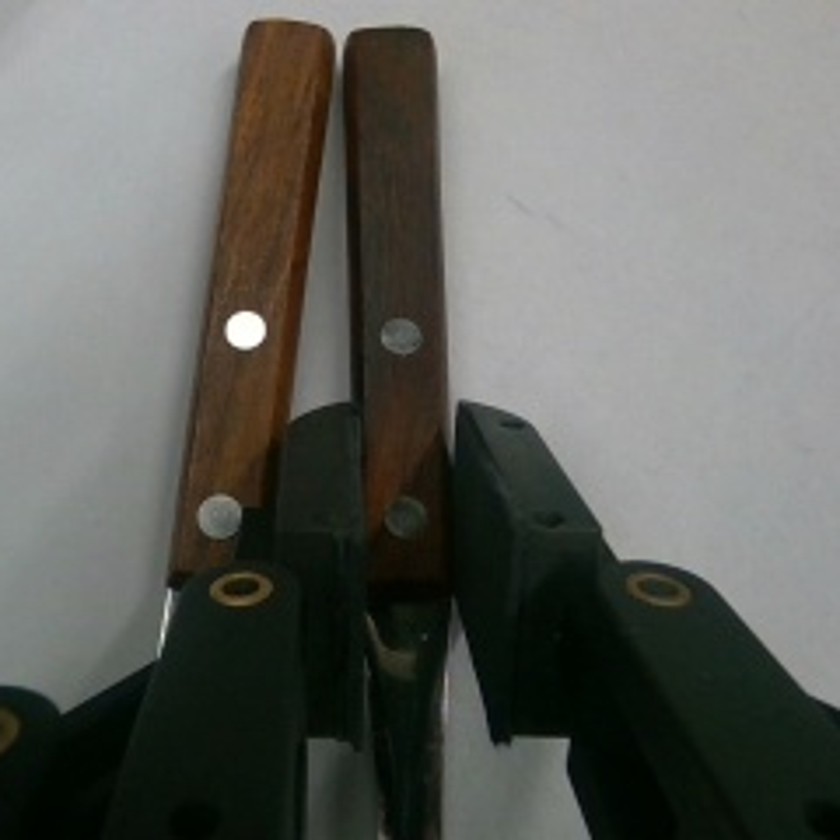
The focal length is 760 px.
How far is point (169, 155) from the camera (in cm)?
13.4
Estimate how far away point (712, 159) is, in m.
0.137
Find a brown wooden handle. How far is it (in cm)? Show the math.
Pixel: (278, 138)
Edges: (206, 298), (300, 311)
Size in pixels = √((300 - 206)² + (311 - 298)²) = 95 px
Physical size ≈ 1.4 cm
Depth = focal length × physical size / size in pixels = 760 × 1.4 / 95 = 11.2 cm
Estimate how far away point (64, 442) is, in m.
0.116
